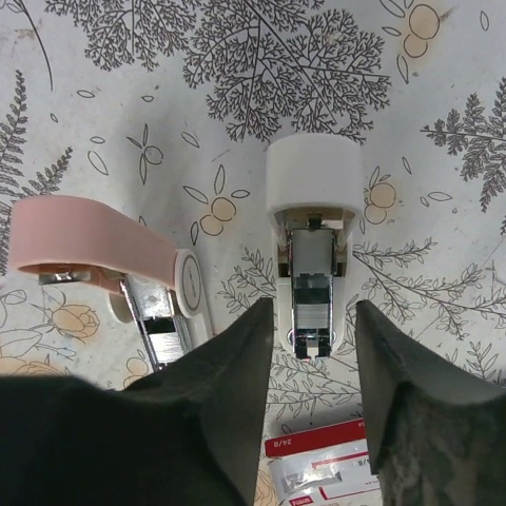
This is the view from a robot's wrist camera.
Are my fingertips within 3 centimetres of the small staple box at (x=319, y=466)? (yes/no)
No.
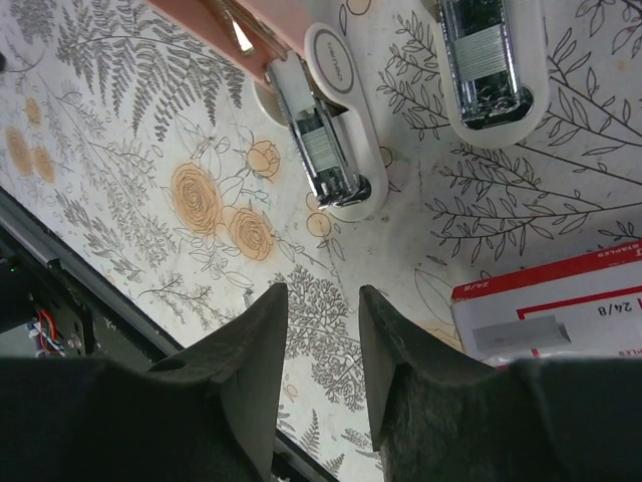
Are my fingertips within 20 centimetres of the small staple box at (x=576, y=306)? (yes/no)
Yes.
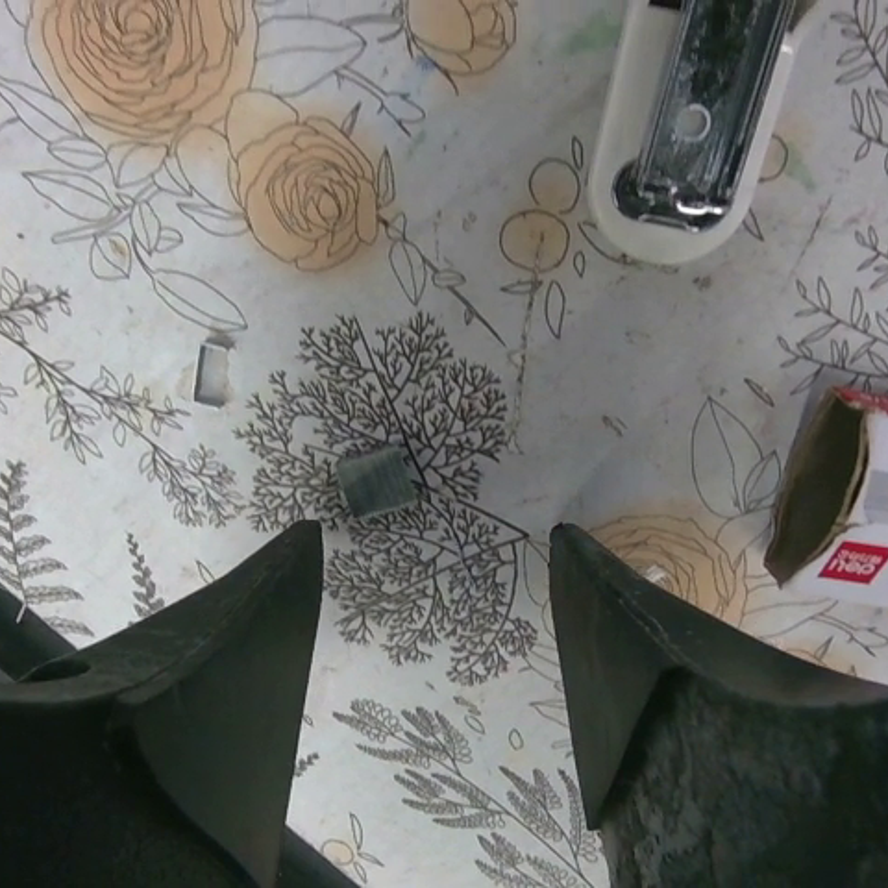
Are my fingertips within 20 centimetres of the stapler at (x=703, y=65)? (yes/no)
Yes.
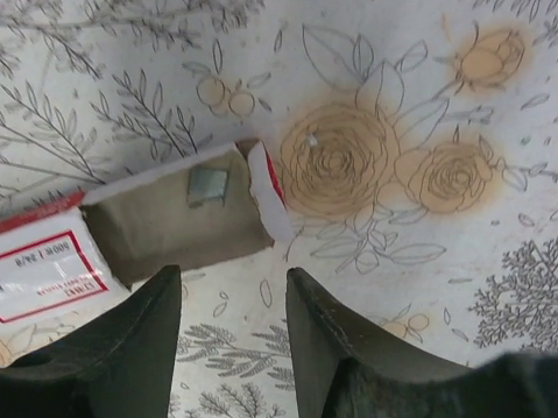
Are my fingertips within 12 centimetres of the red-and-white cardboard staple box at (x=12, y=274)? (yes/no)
Yes.
